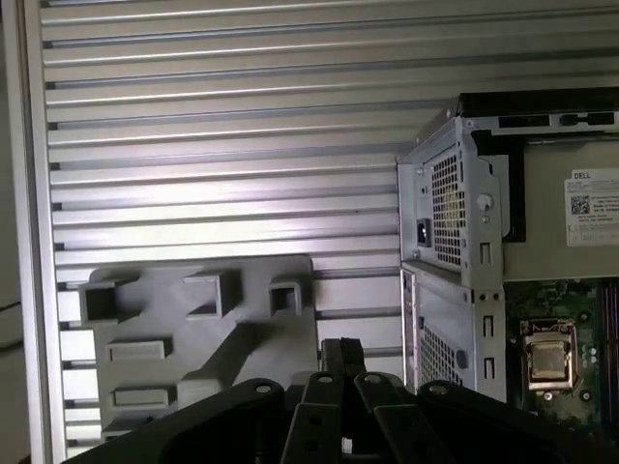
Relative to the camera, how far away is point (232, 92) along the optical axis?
36.8 cm

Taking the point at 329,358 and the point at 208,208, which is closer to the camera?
the point at 329,358

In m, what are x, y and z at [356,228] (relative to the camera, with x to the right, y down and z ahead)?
(0.044, -0.007, 0.368)

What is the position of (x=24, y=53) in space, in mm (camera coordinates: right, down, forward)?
(-284, -182, 377)

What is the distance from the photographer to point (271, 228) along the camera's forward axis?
37.1 centimetres

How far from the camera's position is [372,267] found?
0.37m

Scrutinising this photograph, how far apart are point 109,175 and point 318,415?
0.36m

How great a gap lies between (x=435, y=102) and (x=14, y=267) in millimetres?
457

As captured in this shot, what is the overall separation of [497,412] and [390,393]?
0.03 meters

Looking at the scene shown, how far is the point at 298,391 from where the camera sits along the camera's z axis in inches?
4.50

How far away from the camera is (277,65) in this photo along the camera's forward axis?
14.38 inches

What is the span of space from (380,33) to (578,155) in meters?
0.23

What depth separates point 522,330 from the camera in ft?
1.15

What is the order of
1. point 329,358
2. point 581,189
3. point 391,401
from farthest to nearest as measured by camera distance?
point 581,189 > point 329,358 > point 391,401

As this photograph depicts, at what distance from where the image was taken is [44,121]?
375mm

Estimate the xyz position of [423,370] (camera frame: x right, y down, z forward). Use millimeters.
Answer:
(88, 105, 296)

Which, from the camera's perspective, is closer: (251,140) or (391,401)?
(391,401)

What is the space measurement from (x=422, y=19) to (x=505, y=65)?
9.0 centimetres

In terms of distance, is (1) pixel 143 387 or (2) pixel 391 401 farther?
(1) pixel 143 387

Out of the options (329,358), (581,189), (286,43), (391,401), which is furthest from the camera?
(286,43)

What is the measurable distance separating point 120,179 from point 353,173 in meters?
0.23

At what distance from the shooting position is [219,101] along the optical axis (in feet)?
1.21

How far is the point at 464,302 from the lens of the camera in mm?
207
